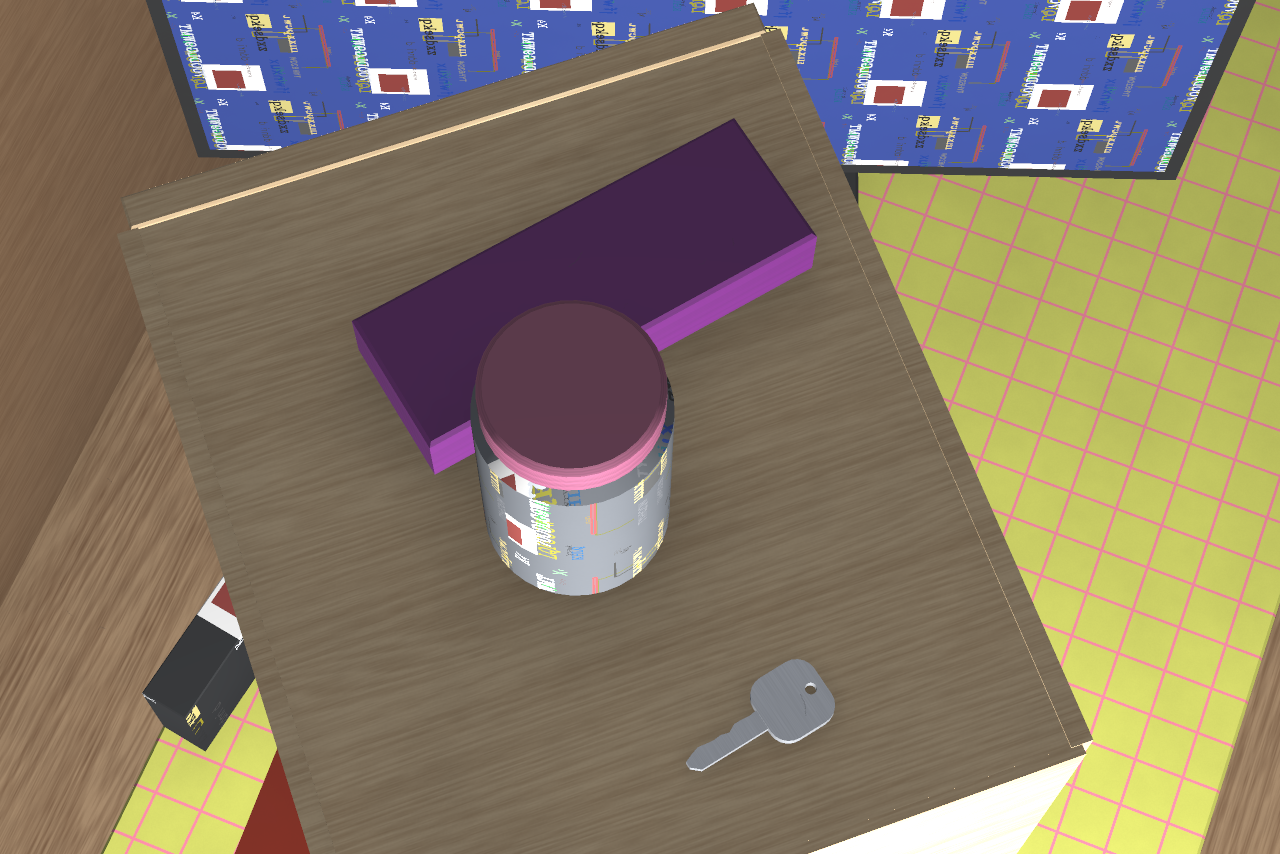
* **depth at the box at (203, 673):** 1.4 m
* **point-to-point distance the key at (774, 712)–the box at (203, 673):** 0.6 m
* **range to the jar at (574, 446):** 0.7 m
